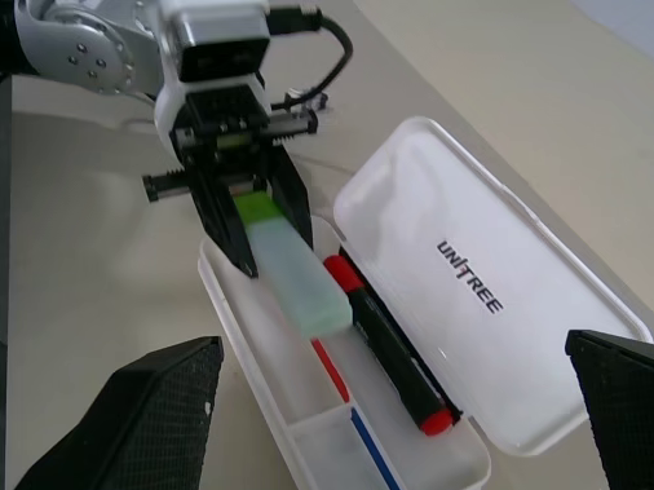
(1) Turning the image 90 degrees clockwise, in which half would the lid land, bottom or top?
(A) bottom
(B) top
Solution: (A) bottom
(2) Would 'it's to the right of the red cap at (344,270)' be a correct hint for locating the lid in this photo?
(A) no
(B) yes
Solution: (B) yes
